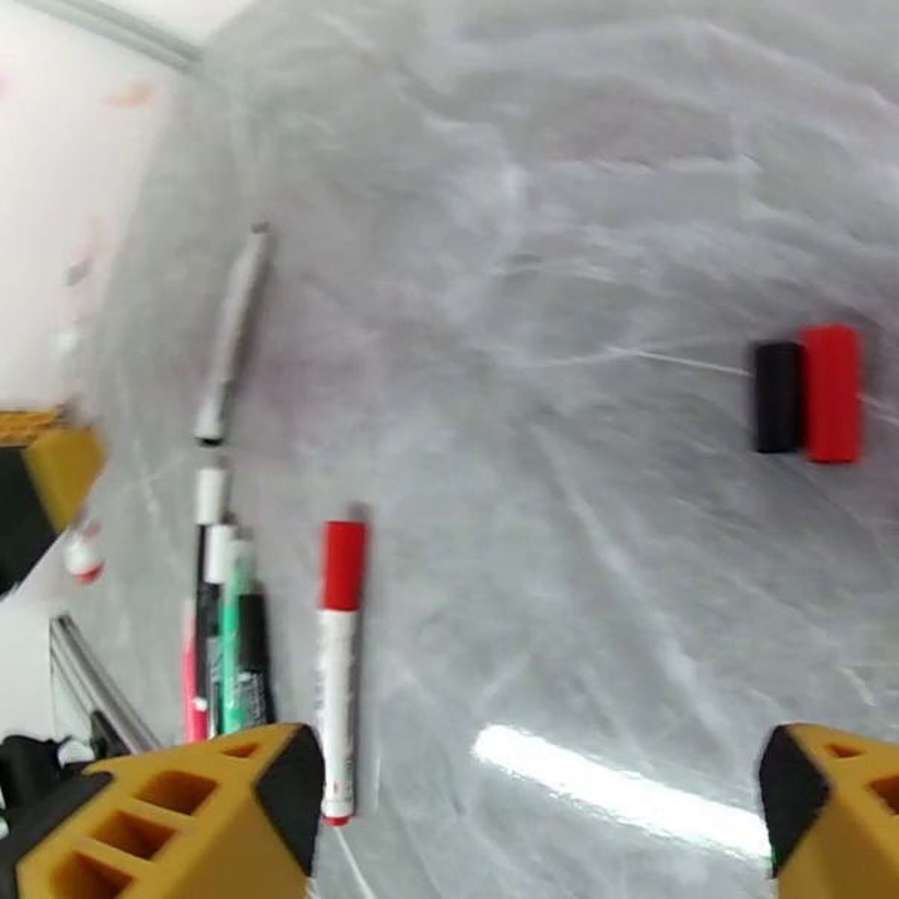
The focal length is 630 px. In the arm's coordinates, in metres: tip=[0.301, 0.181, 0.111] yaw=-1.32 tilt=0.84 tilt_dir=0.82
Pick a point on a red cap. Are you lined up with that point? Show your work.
Red cap: at (343, 535)
Spot straight below the gripper: (722, 669)
Error right in the picture ≈ -0.152 m
Error up in the picture ≈ 0.046 m
Picture right, in the arm's axes = (cos(yaw), sin(yaw)) = (cos(-1.32), sin(-1.32)) = (0.248, -0.969)
Picture up, in the arm's axes = (-sin(yaw), cos(yaw)) = (0.969, 0.248)
Move = error right × picture right + error up × picture up = -0.152 × (0.248, -0.969) + 0.046 × (0.969, 0.248) = (0.007, 0.159) m
New position = tip + move = (0.301, 0.181) + (0.007, 0.159) = (0.308, 0.340) m
Distance to move = √(0.007² + 0.159²) = 0.159 m
Lined up (within 0.02 m)? 0.159 ≥ 0.02, so no
